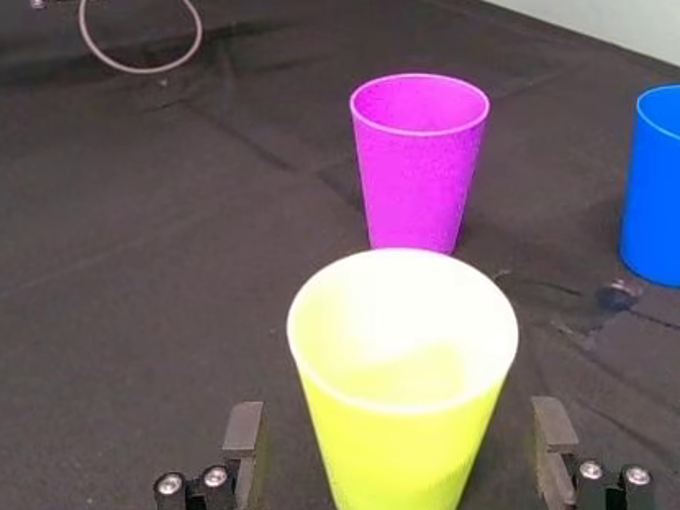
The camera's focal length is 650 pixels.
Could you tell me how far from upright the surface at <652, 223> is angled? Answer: about 6 deg
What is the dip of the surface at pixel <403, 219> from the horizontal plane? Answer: about 80 deg
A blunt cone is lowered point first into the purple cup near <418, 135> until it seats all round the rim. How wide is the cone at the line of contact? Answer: about 0.060 metres
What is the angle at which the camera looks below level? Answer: about 39 deg
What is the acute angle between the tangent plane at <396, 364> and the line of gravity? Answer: about 15 deg
